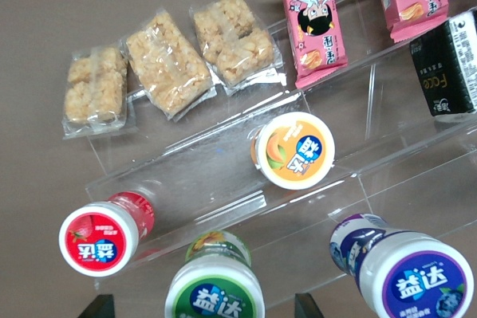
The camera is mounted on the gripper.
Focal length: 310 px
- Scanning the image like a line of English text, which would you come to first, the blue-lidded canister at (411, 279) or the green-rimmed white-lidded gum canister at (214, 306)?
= the green-rimmed white-lidded gum canister
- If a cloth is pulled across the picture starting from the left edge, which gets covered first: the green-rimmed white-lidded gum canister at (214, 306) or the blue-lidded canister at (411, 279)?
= the green-rimmed white-lidded gum canister
